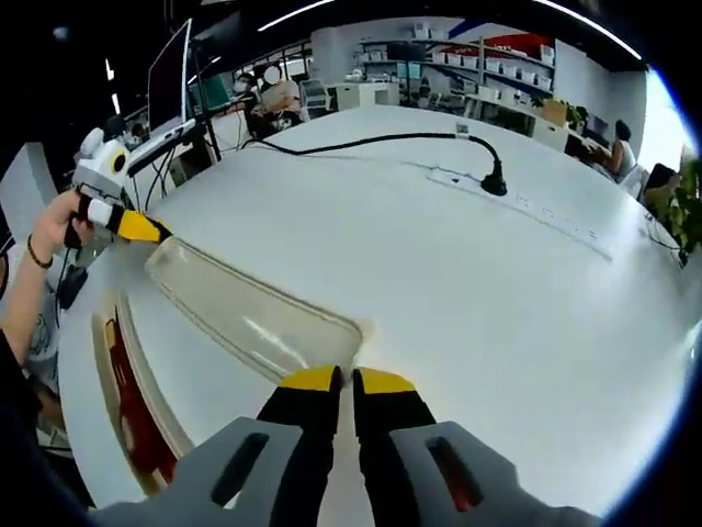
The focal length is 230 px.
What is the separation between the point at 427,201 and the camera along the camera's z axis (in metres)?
0.24

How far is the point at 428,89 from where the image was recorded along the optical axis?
294.3 centimetres

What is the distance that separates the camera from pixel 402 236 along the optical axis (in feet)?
0.65

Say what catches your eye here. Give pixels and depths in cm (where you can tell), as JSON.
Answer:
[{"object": "clear plastic lid", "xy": [252, 313]}, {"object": "plug", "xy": [488, 181], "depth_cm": 24.1}, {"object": "monitor", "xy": [170, 77]}, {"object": "white power strip", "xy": [527, 203], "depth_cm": 22.8}, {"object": "table", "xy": [461, 296], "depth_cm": 15.0}, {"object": "white cutlery case", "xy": [110, 362]}]

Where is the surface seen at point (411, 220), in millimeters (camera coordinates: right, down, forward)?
(61, -42, 215)

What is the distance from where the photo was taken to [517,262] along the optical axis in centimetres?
16.5

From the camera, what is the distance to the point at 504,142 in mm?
424

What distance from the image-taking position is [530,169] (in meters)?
0.31

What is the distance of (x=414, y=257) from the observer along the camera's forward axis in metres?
0.18

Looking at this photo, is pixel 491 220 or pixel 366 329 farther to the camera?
pixel 491 220

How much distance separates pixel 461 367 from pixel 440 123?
63.3 centimetres

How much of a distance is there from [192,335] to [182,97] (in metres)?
0.43

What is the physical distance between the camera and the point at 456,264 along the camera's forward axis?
17.1 cm

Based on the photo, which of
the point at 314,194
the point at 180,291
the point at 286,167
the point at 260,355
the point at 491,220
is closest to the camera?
the point at 260,355

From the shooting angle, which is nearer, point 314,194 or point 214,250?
point 214,250

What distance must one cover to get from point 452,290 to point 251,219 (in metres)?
0.21

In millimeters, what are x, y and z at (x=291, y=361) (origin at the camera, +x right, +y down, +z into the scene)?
(-34, 59, 129)

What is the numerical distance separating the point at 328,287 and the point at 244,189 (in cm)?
23.0
